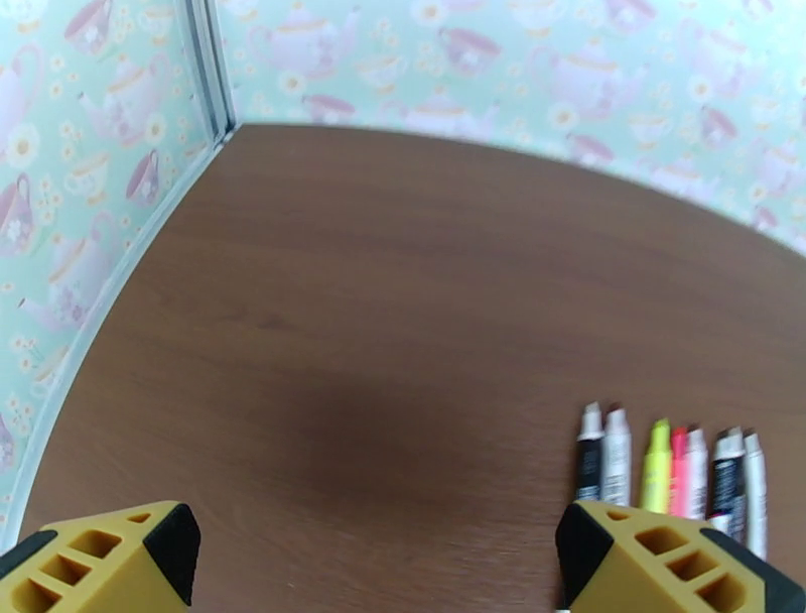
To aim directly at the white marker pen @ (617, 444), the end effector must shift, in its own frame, down.
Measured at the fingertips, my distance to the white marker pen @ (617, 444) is 195 millimetres.
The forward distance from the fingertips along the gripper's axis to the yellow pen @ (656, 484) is 78 millimetres.
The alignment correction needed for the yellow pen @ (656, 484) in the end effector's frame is 169 millimetres right and 102 millimetres down.
